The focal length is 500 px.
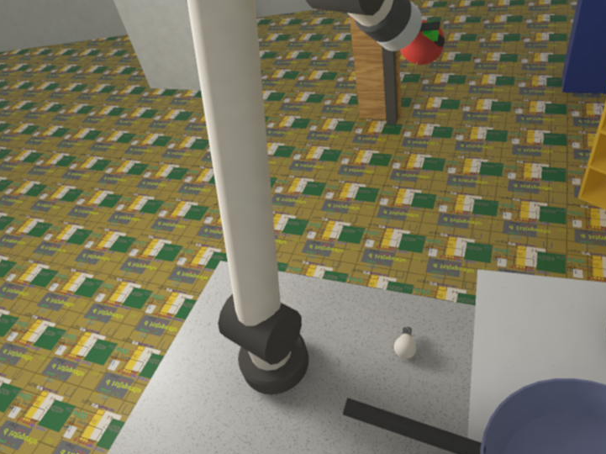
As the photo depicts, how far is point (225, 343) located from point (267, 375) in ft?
0.40

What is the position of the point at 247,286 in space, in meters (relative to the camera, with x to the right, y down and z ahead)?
(-0.068, 0.073, 0.618)

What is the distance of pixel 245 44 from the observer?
459mm

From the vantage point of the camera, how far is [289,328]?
0.68 metres

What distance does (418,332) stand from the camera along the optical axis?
2.521ft

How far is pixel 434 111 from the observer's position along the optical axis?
7.542 ft

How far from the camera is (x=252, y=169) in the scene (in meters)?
0.53

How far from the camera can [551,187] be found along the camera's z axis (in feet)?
6.03

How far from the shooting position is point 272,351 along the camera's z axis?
662 mm

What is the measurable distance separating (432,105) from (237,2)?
2043 millimetres

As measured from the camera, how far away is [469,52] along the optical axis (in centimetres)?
262.0

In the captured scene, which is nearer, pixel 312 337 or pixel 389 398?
pixel 389 398

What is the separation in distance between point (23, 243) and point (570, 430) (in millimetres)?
2129

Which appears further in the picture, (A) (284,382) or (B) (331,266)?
(B) (331,266)

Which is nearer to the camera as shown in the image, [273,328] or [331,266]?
[273,328]

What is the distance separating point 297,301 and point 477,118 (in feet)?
5.50

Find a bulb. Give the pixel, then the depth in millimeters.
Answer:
[405,344], 723 millimeters

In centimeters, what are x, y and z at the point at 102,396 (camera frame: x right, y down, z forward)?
(-60.8, 51.6, 153.4)
